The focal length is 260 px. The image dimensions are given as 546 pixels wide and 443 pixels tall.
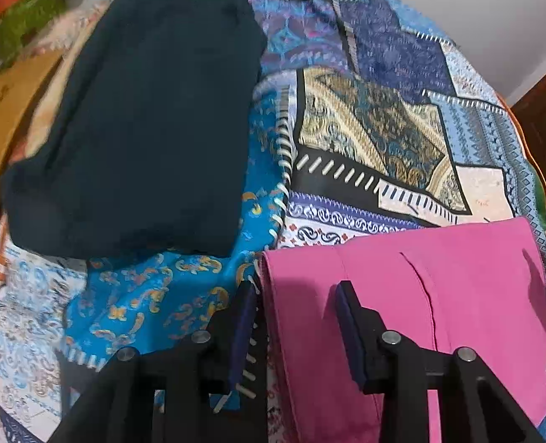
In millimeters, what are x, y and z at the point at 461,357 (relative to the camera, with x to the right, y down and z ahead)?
(58, 43, 56)

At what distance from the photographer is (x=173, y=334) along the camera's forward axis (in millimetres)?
132

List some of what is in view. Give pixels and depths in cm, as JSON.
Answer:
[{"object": "pink pants", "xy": [420, 310], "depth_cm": 13.2}]

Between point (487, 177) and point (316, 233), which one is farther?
point (487, 177)

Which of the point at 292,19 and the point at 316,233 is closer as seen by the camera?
the point at 316,233

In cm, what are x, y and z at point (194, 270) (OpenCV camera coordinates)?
(-5.1, 3.1, 15.8)

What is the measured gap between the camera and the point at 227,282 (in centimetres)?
12.8

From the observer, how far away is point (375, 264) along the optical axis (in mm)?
146

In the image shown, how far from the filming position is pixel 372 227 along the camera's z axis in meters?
0.195

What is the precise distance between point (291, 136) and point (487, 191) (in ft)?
0.967

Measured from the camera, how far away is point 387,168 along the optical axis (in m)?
0.219

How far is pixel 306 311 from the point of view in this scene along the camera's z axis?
120 mm

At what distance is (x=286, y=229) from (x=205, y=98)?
110mm

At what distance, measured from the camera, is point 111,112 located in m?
0.173

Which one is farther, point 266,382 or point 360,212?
point 360,212

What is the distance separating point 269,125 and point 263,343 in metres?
0.159

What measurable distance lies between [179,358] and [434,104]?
0.436 m

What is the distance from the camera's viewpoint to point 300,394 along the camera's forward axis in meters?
0.100
